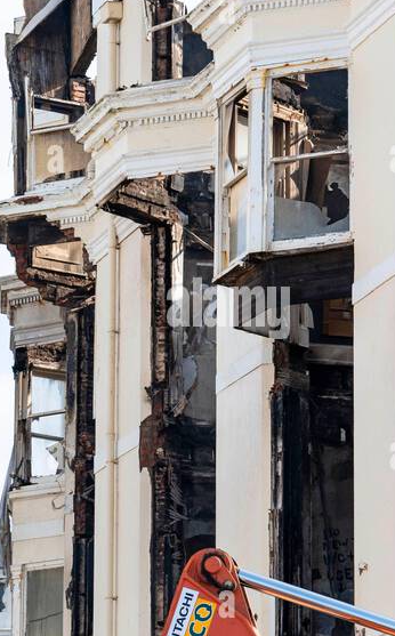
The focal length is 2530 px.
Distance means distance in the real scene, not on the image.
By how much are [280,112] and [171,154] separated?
394 cm

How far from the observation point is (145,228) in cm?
3300

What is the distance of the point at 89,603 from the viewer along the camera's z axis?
114 feet

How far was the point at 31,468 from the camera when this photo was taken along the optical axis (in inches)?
1535

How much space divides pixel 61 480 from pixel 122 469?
4.80 meters

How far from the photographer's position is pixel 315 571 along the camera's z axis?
28581 millimetres

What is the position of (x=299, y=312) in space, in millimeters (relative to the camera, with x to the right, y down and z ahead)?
(1146, -64, 28337)

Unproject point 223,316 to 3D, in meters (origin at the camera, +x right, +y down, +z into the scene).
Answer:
(0.30, -0.01, 29.55)

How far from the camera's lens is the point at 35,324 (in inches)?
1574

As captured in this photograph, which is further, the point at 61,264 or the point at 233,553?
the point at 61,264

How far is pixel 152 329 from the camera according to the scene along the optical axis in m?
32.7

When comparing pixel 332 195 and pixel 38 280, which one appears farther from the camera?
pixel 38 280

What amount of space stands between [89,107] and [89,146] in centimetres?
63

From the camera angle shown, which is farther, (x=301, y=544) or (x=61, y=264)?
(x=61, y=264)

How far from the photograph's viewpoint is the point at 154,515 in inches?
1262

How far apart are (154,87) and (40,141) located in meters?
5.30

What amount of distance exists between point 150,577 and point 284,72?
7.24 metres

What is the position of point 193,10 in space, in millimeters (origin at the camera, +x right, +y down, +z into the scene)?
(-46, -3585, 29585)

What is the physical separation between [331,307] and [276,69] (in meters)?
2.87

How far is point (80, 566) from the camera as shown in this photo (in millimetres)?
35186

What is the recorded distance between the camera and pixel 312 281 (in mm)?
27342
